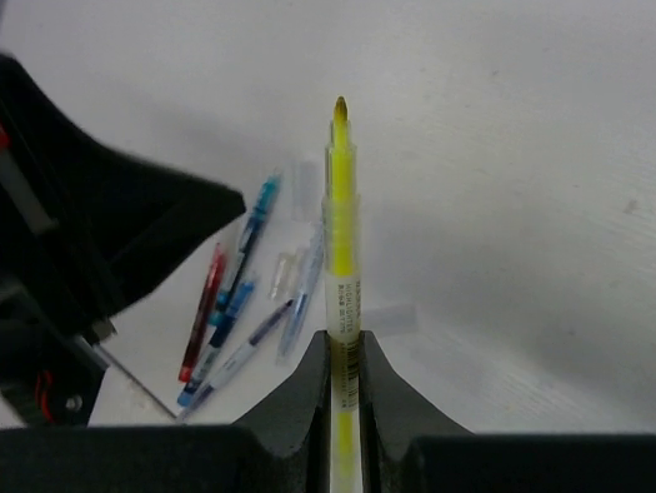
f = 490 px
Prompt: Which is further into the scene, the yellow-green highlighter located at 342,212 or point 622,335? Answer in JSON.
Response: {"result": "point 622,335"}

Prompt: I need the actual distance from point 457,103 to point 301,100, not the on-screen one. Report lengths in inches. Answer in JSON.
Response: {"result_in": 4.3}

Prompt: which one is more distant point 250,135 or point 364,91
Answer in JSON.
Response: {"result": "point 250,135"}

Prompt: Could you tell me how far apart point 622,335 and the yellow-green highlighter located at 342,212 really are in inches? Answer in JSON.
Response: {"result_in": 6.7}

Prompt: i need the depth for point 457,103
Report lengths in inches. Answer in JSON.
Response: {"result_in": 11.0}

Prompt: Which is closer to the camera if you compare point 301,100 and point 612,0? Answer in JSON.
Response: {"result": "point 612,0"}

